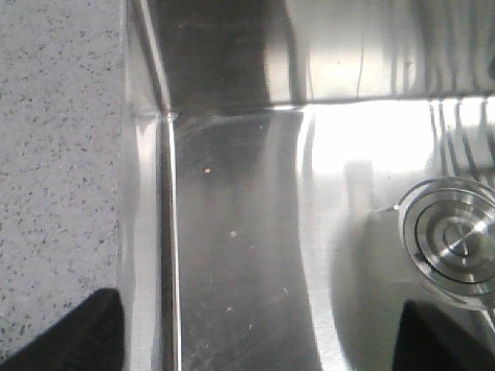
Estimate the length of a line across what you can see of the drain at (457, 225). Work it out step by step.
Actual size ≈ 12.7 cm
Edges: (444, 178), (481, 306)
Size in pixels = sqrt((481 - 444)^2 + (306 - 178)^2) = 133 px
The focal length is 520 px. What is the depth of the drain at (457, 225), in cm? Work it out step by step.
Distance = focal length * actual size / size in pixels = 520 * 12.7 / 133 = 49.7 cm
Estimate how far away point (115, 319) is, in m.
0.11
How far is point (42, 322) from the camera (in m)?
0.25
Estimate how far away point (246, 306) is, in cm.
45.2
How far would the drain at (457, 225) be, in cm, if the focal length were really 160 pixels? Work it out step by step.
Distance = focal length * actual size / size in pixels = 160 * 12.7 / 133 = 15.3 cm
